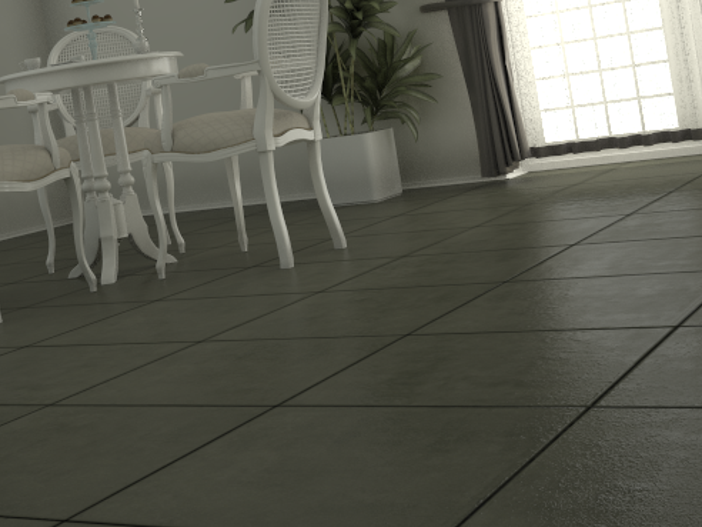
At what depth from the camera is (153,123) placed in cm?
772

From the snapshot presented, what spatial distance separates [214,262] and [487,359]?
7.96ft

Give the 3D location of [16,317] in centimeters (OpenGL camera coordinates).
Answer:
(-111, -18, -417)

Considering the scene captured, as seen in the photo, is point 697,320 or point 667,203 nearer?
point 697,320

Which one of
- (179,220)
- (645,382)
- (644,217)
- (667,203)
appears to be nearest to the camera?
(645,382)

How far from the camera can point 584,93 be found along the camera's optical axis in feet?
20.8

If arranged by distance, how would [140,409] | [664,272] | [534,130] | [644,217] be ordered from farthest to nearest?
[534,130]
[644,217]
[664,272]
[140,409]

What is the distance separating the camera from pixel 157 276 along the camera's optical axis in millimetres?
4726

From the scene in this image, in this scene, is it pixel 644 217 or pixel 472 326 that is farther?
pixel 644 217

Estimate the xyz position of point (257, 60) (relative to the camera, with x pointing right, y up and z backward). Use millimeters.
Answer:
(-320, 696, -4307)

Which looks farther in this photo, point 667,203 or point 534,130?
point 534,130

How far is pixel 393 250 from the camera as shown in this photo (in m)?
4.50

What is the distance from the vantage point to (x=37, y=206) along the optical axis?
25.8 ft

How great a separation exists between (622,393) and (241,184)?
541 centimetres

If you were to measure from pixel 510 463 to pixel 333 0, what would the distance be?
5.34 m

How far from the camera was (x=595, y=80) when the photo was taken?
634 cm

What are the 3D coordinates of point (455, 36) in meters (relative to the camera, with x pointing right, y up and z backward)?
(0.55, 1.17, -6.51)

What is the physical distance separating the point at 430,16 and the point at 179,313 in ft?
11.2

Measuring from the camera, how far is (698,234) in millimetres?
3865

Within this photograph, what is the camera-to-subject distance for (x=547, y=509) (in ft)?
5.68

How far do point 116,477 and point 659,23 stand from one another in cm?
463

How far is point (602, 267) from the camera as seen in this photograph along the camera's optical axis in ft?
11.6

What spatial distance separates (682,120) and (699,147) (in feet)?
1.03
